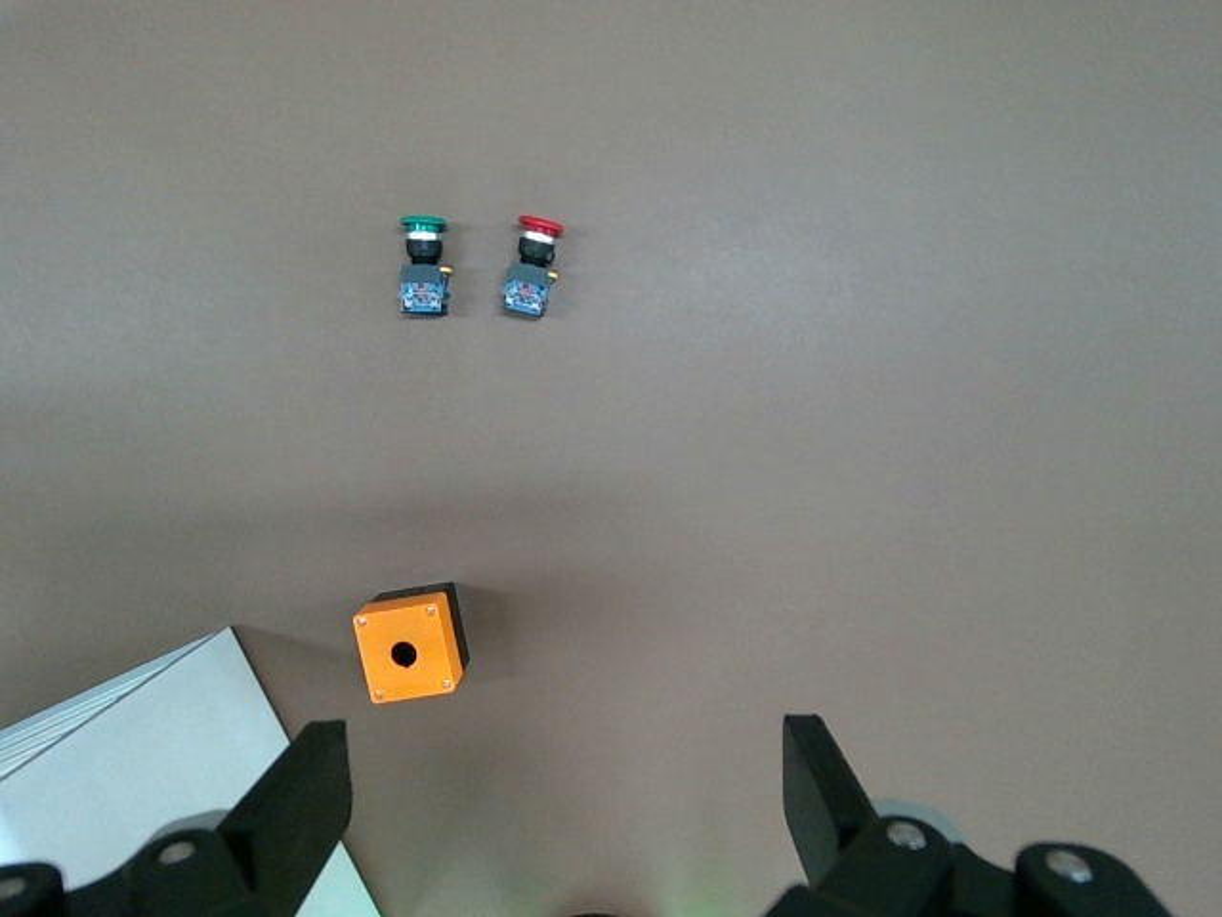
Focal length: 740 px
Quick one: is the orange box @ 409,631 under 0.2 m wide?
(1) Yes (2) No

(1)

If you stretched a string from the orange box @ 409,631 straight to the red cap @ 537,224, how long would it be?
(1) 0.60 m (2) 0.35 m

(2)

